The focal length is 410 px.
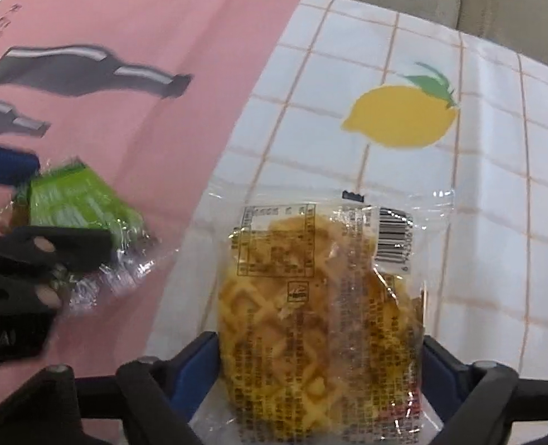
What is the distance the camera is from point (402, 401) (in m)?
0.109

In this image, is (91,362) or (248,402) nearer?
(248,402)

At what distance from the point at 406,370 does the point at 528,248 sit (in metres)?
0.121

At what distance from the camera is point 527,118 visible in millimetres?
225

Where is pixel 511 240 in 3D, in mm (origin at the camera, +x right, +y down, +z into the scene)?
(119, 8, 187)

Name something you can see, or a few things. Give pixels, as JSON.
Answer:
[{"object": "clear-wrapped waffle", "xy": [318, 314]}]

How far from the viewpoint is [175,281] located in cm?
17.7

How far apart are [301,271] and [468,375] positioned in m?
0.060

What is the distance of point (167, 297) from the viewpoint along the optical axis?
174mm

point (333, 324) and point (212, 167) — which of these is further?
point (212, 167)

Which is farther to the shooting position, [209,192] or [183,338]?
[209,192]

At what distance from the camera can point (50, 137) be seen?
0.697 feet

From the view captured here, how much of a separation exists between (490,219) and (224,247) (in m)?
0.132

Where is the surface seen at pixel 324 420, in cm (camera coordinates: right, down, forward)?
(1.3, 5.6, 10.8)

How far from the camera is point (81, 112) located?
22.0 centimetres

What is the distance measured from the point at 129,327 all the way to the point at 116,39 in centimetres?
19.3

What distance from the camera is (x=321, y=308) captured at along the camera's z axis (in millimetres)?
122

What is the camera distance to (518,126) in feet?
0.727
